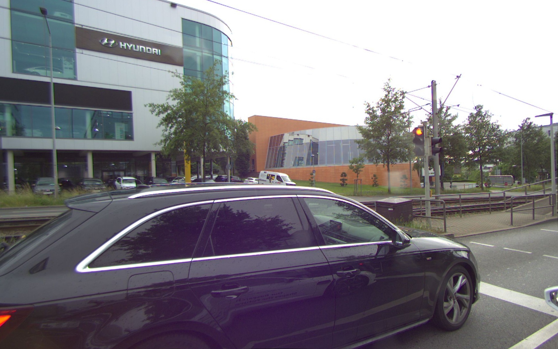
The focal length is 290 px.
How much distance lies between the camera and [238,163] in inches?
2405

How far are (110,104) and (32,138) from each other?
23.8 ft

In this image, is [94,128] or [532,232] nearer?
[532,232]

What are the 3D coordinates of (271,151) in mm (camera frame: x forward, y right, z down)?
(65742, -2316, -5502)

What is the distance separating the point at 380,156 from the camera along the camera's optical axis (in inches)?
1533

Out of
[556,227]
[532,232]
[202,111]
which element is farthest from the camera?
[202,111]

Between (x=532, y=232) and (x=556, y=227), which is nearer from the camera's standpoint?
(x=532, y=232)

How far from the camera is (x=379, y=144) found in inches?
1389

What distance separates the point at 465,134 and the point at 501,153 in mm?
5978

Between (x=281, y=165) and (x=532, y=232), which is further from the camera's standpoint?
(x=281, y=165)

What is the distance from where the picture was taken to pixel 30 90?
26401 mm

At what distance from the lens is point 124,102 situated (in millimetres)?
30455

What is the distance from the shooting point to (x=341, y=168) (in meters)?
53.0

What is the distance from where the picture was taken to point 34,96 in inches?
1046

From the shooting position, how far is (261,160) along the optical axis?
64.1 m

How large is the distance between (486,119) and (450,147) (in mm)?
13609

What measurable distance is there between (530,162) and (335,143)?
40.4 metres

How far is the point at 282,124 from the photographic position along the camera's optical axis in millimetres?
67655

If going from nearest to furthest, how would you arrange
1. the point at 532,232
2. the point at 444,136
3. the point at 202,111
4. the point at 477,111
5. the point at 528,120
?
the point at 532,232
the point at 202,111
the point at 444,136
the point at 477,111
the point at 528,120

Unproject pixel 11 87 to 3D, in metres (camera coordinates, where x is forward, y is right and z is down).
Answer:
(25.75, -24.25, -7.67)

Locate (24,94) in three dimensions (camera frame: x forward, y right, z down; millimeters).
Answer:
(26176, -23445, -7162)

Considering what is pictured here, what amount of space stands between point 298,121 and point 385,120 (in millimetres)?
37825

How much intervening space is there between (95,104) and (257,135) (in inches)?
1456
